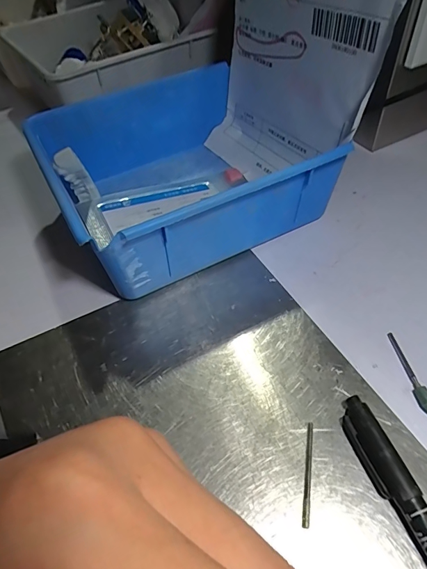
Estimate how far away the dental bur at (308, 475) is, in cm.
17.4
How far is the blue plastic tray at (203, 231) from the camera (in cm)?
27.3
